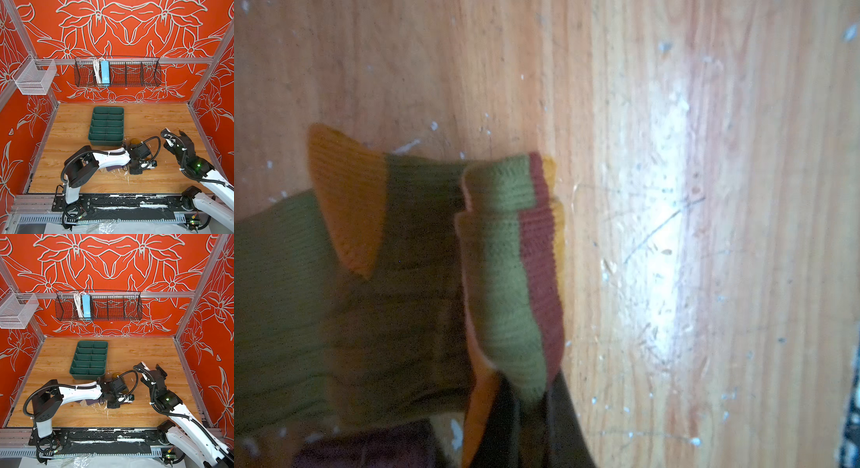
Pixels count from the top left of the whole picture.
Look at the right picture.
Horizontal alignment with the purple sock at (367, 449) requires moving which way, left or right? Left.
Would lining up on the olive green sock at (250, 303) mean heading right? No.
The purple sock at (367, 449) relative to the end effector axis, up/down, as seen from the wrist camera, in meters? Down: 0.044 m.
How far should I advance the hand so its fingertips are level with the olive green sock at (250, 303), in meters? 0.028 m.
